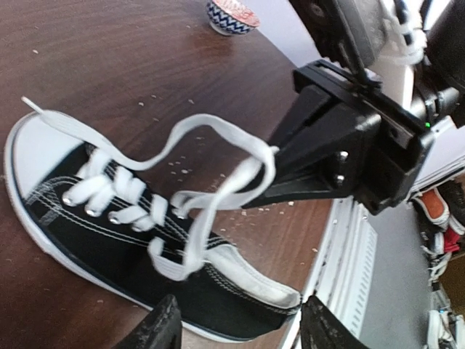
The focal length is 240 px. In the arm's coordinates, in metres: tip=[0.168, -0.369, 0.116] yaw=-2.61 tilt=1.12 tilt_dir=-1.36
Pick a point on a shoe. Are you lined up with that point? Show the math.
Shoe: pixel (84, 207)
Going straight down, the gripper lands at: (166, 313)
Error right in the image ≈ -0.076 m
Error up in the image ≈ 0.052 m
Image right, in the arm's axes = (cos(yaw), sin(yaw)) = (cos(-2.61), sin(-2.61)) = (-0.862, -0.507)
Image up, in the arm's axes = (-sin(yaw), cos(yaw)) = (0.507, -0.862)
Move = error right × image right + error up × image up = -0.076 × (-0.862, -0.507) + 0.052 × (0.507, -0.862) = (0.092, -0.006) m
New position = tip + move = (0.168, -0.369) + (0.092, -0.006) = (0.260, -0.375) m
Distance to move = √(0.092² + (-0.006)²) = 0.092 m
Lined up (within 0.02 m)? 0.092 ≥ 0.02, so no
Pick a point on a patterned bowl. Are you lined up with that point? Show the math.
Patterned bowl: pixel (231, 18)
Going straight down, the gripper lands at: (166, 313)
Error right in the image ≈ 0.000 m
Error up in the image ≈ 0.430 m
Image right, in the arm's axes = (cos(yaw), sin(yaw)) = (cos(-2.61), sin(-2.61)) = (-0.862, -0.507)
Image up, in the arm's axes = (-sin(yaw), cos(yaw)) = (0.507, -0.862)
Move = error right × image right + error up × image up = 0.000 × (-0.862, -0.507) + 0.430 × (0.507, -0.862) = (0.218, -0.371) m
New position = tip + move = (0.168, -0.369) + (0.218, -0.371) = (0.386, -0.740) m
Distance to move = √(0.218² + (-0.371)²) = 0.430 m
Lined up (within 0.02 m)? 0.430 ≥ 0.02, so no
